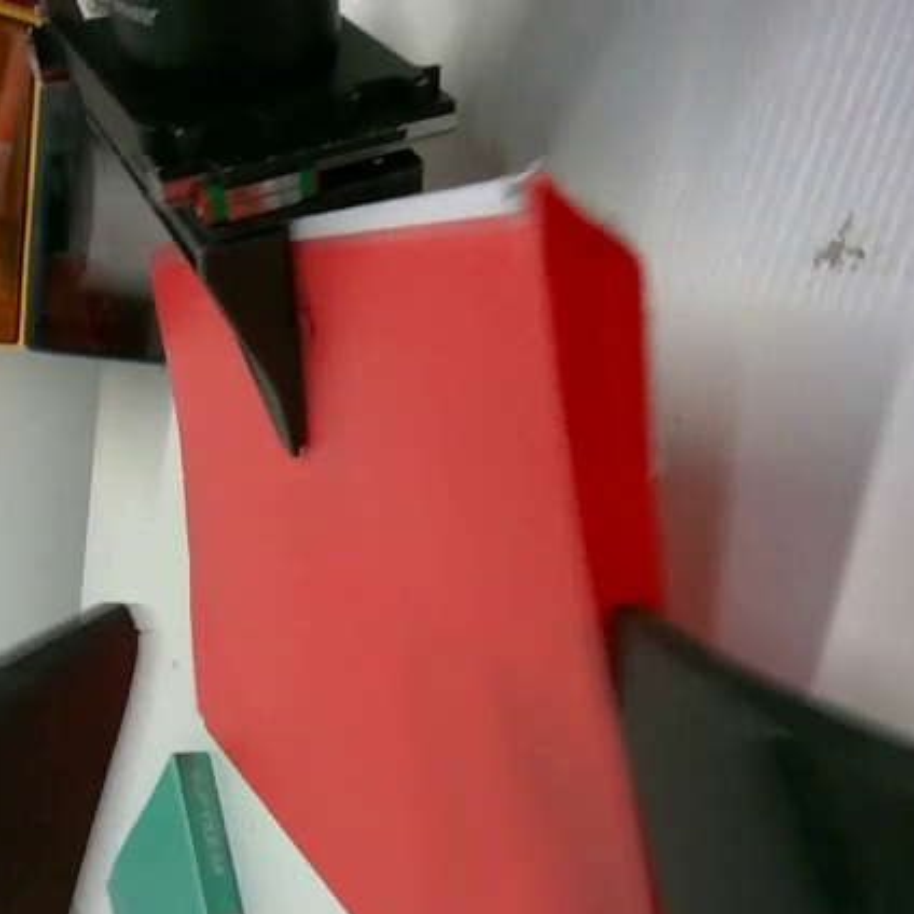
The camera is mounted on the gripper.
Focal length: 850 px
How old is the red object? Can't tell from the photo.
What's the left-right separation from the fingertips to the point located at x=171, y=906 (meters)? It comes to 0.113 metres to the left.
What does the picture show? A close-up of a large red box-like or book-like object with black gripper fingers around it, and a smaller teal object on the white surface nearby.
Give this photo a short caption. Black grippers around a red box-like object
